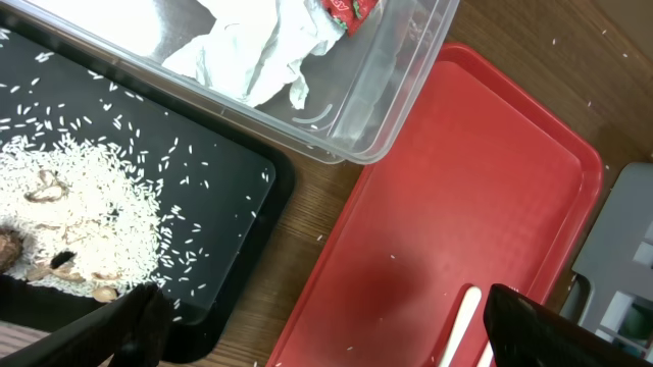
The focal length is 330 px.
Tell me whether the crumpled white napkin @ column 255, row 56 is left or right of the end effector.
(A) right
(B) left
(B) left
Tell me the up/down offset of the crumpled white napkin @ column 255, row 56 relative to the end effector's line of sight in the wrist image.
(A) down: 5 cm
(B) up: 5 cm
(B) up: 5 cm
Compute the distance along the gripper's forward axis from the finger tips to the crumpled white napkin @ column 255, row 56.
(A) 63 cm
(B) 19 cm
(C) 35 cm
(B) 19 cm
